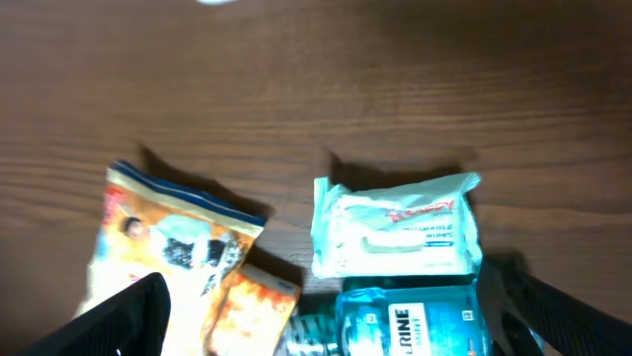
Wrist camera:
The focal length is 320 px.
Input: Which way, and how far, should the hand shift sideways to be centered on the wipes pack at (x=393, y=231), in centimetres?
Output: right: 5.5 centimetres
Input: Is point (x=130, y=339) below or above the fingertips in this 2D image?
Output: below
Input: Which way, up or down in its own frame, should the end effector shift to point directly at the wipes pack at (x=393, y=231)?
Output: down
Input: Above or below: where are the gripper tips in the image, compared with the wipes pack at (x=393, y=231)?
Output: below
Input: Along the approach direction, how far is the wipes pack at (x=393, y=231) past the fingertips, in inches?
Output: 4.5 inches
